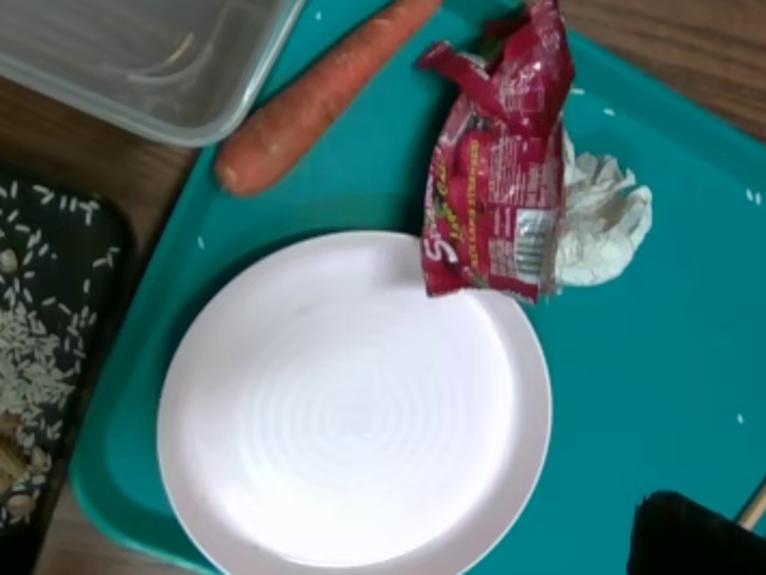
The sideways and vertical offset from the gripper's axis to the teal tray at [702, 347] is 8.4 inches right and 5.0 inches down.
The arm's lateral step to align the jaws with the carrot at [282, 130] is 0.3 inches left.
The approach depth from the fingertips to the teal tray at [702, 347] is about 9.6 inches.
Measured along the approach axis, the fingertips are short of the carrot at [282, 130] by 8.6 inches.
